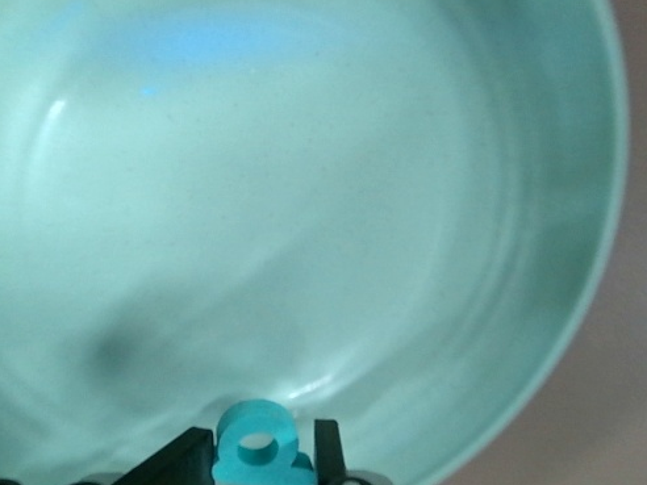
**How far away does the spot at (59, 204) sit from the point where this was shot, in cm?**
~12.3 centimetres.

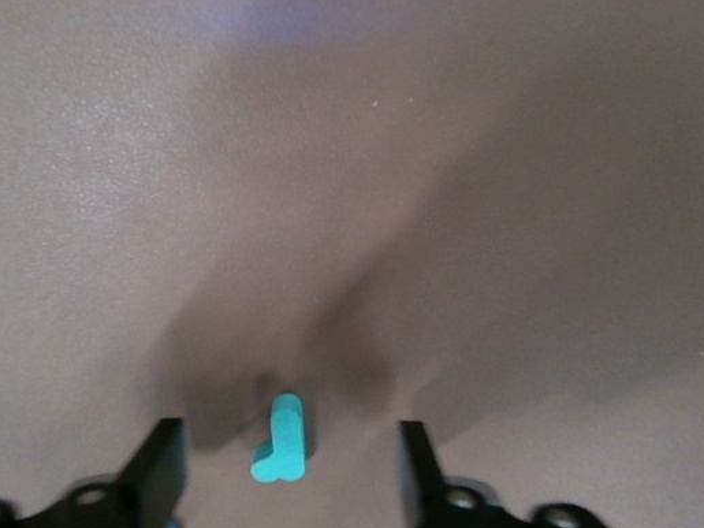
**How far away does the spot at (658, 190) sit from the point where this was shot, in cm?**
~14.5 centimetres.

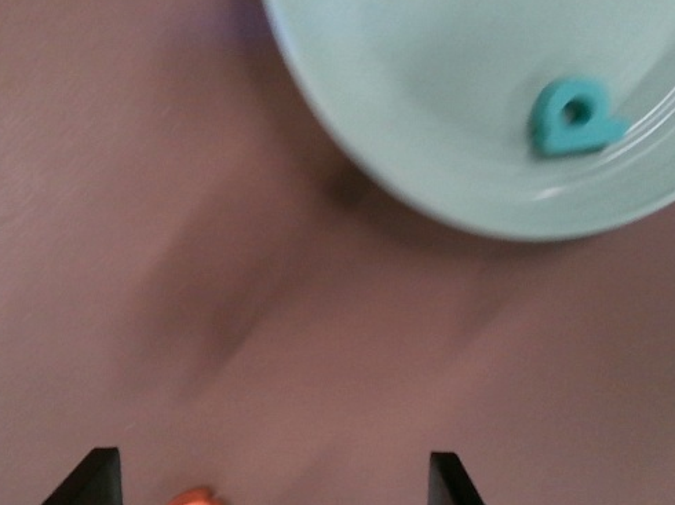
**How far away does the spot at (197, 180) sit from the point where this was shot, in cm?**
~17.7 centimetres.

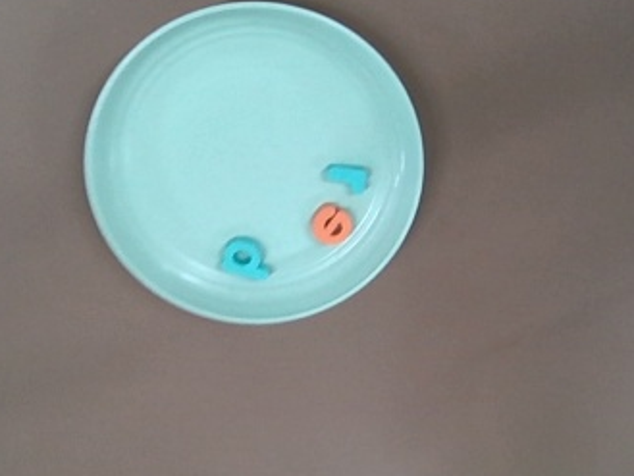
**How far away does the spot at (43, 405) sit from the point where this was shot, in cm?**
~53.1 centimetres.

